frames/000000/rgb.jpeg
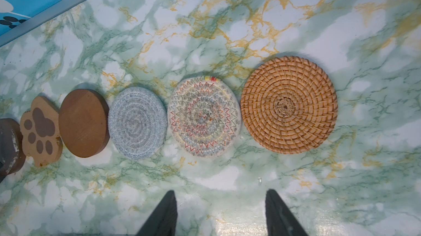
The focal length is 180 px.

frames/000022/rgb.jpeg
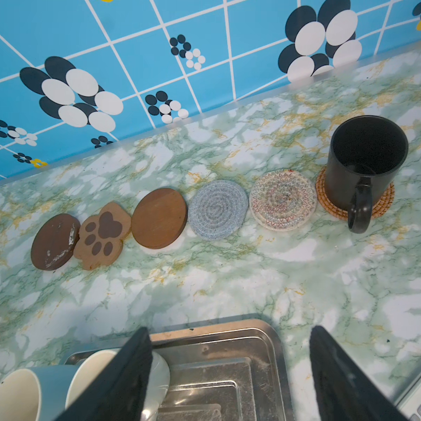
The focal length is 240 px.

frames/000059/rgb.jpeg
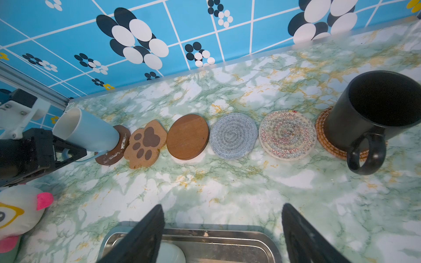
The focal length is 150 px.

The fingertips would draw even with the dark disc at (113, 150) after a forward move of 27 centimetres.
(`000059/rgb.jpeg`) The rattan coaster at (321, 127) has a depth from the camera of 29 centimetres.
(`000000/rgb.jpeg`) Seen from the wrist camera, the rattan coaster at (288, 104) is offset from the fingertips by 8 centimetres to the right.
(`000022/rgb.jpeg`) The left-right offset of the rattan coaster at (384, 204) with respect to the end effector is 23 centimetres to the right.
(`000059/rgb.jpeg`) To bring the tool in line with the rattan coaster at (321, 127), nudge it right.
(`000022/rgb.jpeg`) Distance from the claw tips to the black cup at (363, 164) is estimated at 34 centimetres.
